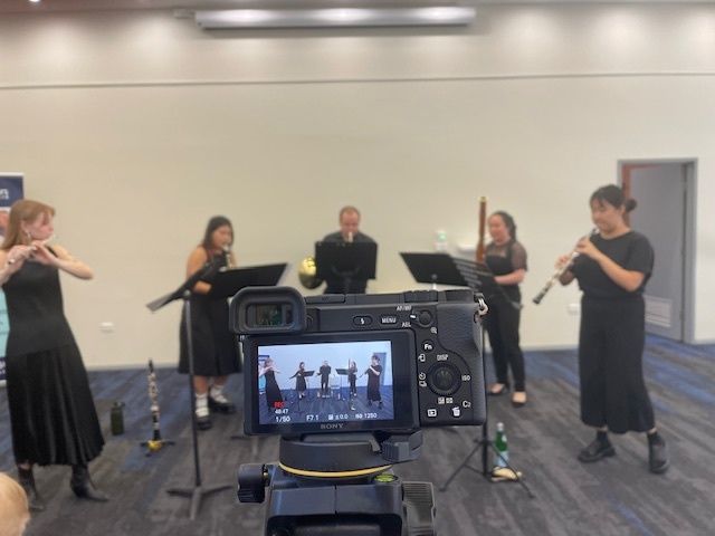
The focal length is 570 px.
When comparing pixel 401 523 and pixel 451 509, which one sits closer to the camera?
pixel 401 523

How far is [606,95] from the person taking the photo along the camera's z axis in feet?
19.2

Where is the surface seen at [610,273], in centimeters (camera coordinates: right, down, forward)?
(128, 3, 290)

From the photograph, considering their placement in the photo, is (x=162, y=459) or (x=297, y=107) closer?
(x=162, y=459)

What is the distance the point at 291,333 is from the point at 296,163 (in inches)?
195

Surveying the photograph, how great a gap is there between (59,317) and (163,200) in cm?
307

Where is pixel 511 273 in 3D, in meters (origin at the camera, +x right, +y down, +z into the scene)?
(1.18, 0.04, 4.38)

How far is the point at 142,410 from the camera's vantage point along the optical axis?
4.46 metres

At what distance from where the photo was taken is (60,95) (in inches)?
220

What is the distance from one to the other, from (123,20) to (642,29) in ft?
17.1

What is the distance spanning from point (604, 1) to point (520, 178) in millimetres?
1932

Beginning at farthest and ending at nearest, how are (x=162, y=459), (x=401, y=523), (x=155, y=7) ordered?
(x=155, y=7), (x=162, y=459), (x=401, y=523)

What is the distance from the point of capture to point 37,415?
2.79 m

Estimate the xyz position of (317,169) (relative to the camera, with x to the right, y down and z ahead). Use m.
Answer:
(-0.40, -1.00, 5.78)

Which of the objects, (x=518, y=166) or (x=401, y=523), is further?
(x=518, y=166)

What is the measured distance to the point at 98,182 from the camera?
18.6 ft

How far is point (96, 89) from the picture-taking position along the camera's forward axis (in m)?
5.60

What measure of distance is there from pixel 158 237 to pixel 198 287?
2145 mm

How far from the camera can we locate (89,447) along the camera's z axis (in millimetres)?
2896

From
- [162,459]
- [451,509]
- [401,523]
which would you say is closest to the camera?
[401,523]

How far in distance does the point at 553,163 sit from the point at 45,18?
5.23m

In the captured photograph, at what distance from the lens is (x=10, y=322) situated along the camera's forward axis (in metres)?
2.74

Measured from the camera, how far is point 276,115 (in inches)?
225
